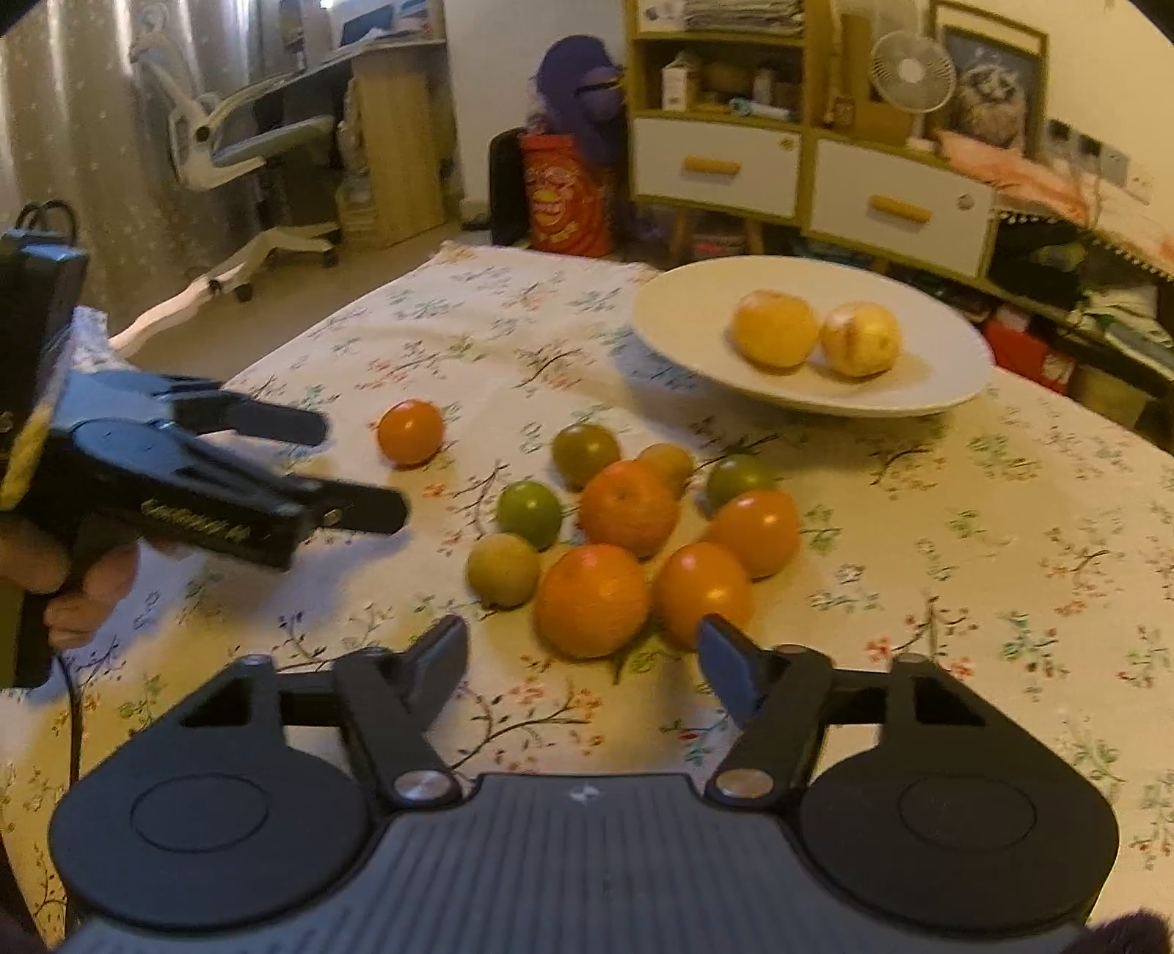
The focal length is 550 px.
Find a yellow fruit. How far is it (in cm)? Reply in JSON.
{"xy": [776, 329], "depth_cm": 27.7}
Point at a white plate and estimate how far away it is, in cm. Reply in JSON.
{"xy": [682, 312], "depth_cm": 31.3}
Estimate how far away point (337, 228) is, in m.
1.647
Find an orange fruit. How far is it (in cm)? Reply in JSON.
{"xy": [593, 601], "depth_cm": 16.8}
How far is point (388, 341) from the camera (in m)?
0.352
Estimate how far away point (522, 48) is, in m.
1.181
